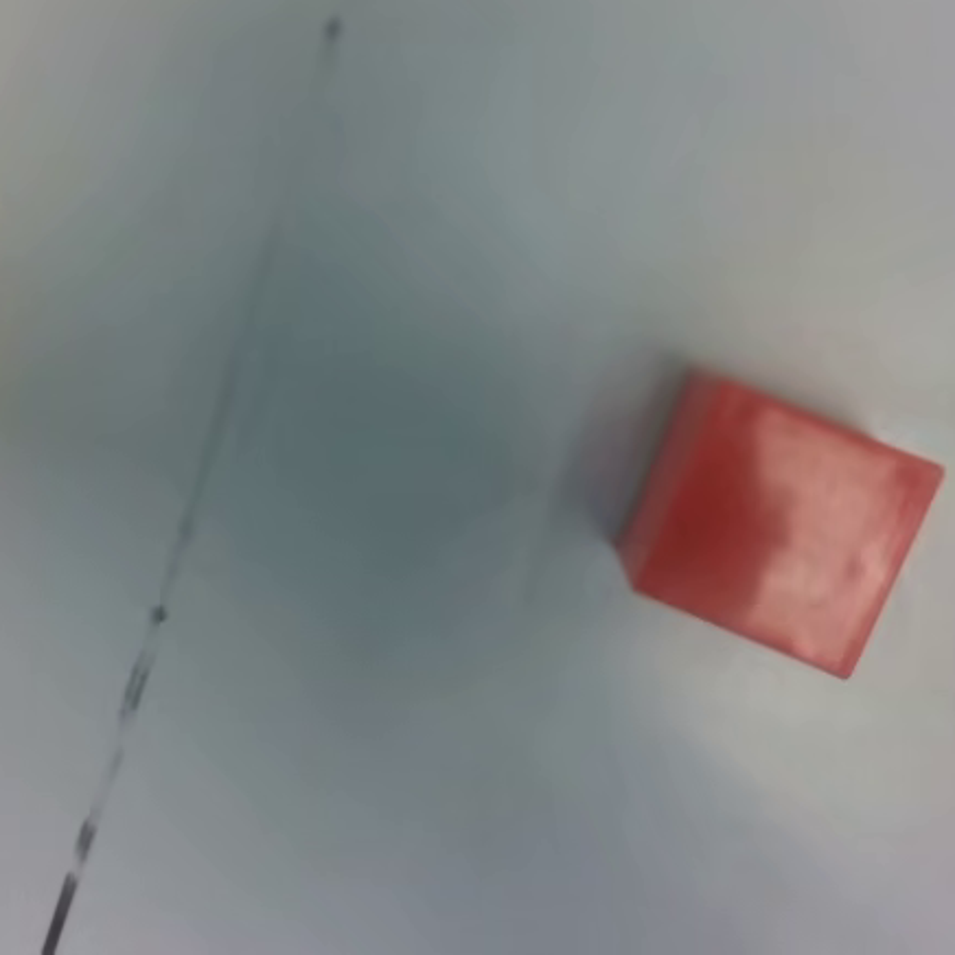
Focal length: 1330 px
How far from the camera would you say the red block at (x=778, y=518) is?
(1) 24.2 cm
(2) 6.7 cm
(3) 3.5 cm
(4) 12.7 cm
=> (1) 24.2 cm
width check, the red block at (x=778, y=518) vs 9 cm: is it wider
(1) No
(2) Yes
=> (1) No
